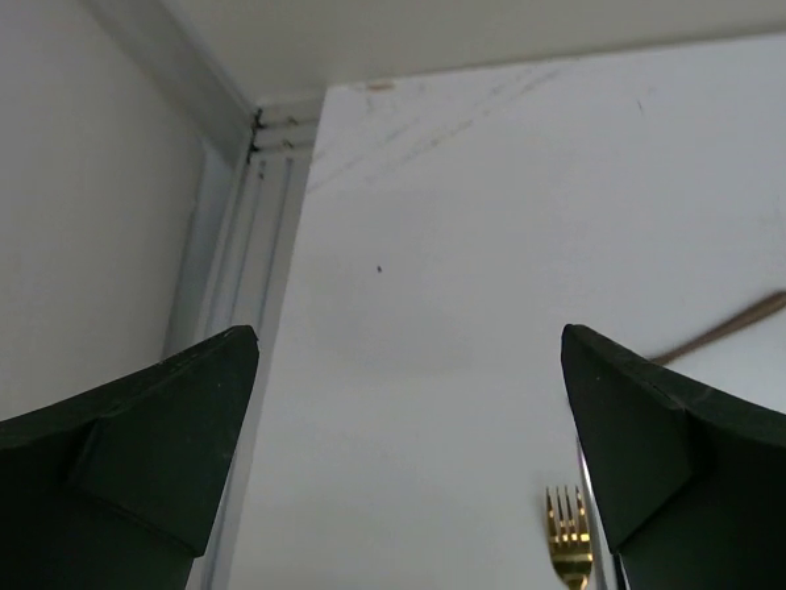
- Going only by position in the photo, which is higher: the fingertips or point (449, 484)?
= the fingertips
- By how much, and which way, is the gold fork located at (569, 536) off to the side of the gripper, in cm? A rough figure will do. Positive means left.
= -9
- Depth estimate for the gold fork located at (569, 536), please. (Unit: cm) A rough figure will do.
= 31
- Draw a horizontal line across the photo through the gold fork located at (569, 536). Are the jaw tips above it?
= yes
